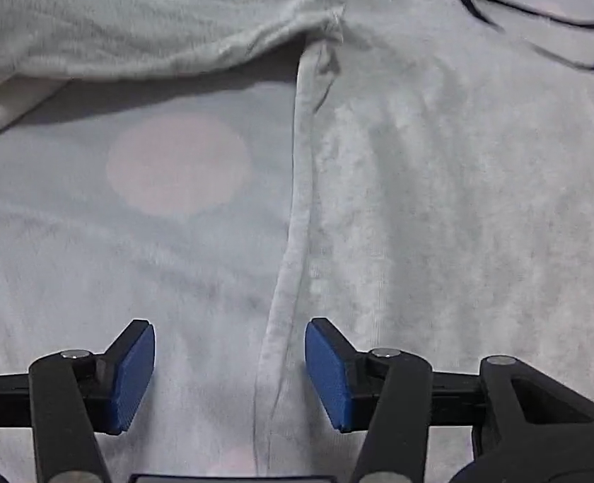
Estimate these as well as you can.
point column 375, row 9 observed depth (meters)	0.399
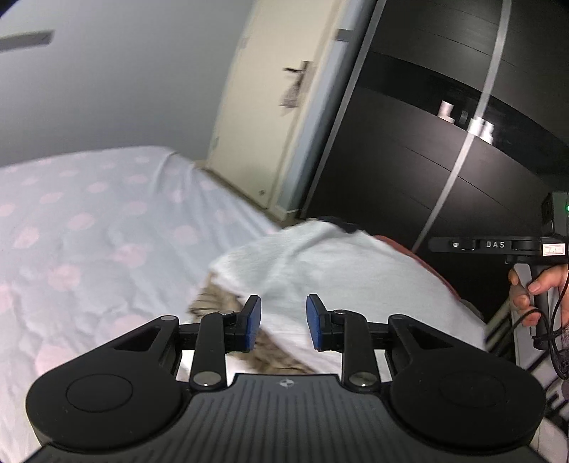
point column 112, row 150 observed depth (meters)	0.877
